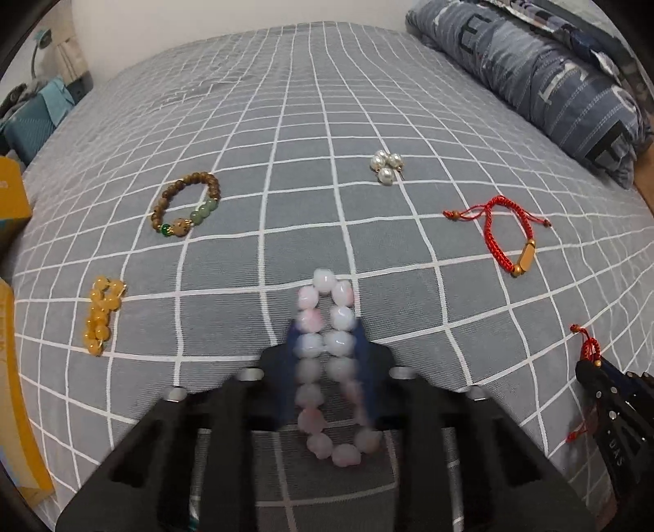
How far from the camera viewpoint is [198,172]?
0.573ft

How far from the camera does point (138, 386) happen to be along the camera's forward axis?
3.70 inches

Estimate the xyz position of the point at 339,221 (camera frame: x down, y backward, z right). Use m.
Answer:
(-0.029, -0.152, 0.009)

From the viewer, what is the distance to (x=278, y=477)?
0.08 m

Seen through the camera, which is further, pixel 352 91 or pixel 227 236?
pixel 352 91

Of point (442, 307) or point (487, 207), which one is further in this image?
point (487, 207)

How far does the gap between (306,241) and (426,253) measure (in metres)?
0.07

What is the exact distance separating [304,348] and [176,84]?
0.68 meters

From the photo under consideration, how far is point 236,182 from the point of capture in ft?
0.57

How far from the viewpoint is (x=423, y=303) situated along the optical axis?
0.12 meters

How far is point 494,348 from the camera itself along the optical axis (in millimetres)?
111

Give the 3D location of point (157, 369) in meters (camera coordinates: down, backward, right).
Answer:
(0.052, -0.100, -0.086)

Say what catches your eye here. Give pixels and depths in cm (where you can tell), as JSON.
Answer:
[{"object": "bedsheet", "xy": [285, 135], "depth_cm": 21.6}, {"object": "folded blue striped quilt", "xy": [543, 77]}]

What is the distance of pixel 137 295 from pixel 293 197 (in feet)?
0.40

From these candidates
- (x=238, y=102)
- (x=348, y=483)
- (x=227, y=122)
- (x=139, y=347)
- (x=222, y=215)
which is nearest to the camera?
(x=348, y=483)

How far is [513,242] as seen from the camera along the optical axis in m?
0.15

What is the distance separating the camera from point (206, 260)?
0.442 ft

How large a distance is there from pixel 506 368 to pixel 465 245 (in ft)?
0.27
